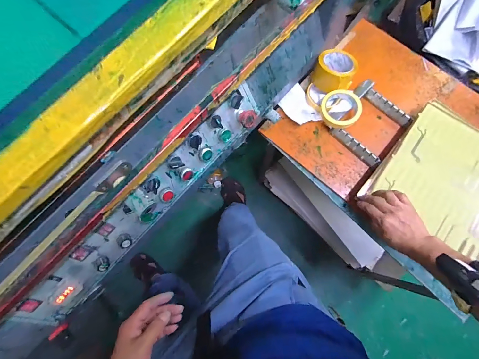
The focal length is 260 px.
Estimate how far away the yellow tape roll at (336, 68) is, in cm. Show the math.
Edges: (342, 50), (324, 93)
Physical size ~ 12.3 cm
Size in pixels = sqrt((342 - 324)**2 + (93 - 50)**2) = 47 px
Distance from the camera = focal length * physical size / size in pixels = 260 * 12.3 / 47 = 68.0 cm
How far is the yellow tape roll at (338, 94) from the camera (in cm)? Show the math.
Edges: (320, 108), (362, 108)
Physical size ~ 10.8 cm
Size in pixels = 362 - 320 = 42 px
Distance from the camera = focal length * physical size / size in pixels = 260 * 10.8 / 42 = 66.9 cm
